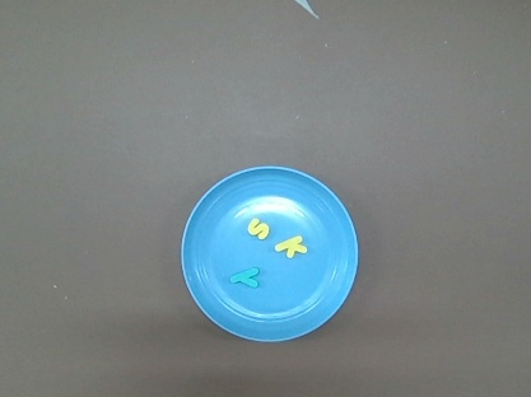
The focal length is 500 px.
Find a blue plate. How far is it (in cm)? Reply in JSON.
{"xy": [269, 238], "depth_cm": 56.8}
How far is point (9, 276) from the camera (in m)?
0.575
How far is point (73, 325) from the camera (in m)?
0.584
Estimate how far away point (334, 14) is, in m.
0.548
